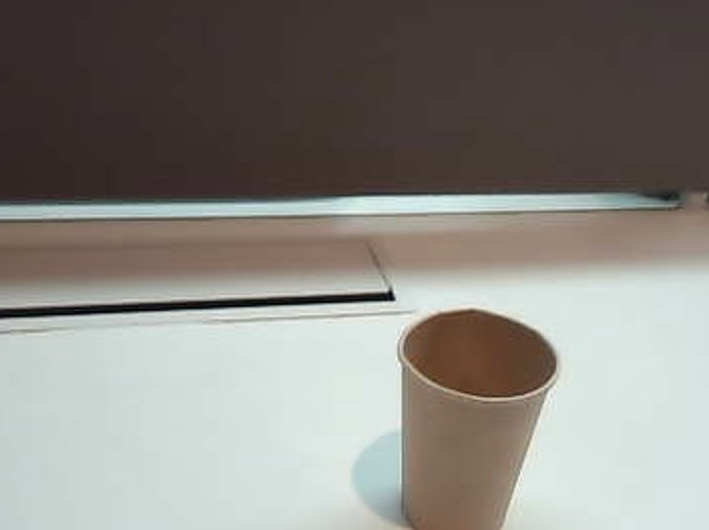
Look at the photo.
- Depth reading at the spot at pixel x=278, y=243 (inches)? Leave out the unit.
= 27.1
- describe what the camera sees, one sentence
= A plain brown paper cup stands on a white tabletop with a slotted panel set into it, and a dark brown surface lies beyond the table's edge.
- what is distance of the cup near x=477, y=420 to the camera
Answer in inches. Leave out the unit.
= 14.8
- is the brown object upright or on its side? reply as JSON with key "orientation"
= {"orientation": "upright"}
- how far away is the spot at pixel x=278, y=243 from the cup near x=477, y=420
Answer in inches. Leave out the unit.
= 13.4
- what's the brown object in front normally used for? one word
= drinking
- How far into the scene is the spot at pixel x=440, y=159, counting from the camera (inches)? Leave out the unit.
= 28.5
